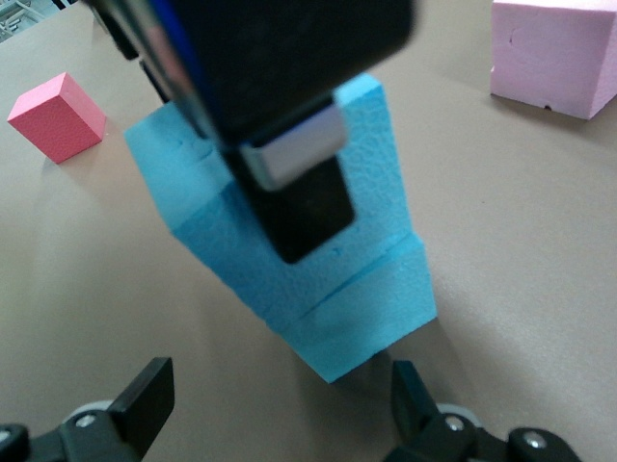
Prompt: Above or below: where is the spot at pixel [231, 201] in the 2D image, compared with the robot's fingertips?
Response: above

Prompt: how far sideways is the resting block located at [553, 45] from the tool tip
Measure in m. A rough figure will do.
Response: 0.14 right

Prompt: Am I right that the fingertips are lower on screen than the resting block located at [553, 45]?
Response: yes

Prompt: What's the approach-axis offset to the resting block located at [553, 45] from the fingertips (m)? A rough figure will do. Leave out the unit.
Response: 0.05

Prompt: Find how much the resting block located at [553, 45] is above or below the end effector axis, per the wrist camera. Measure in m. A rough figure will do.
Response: 0.16 up

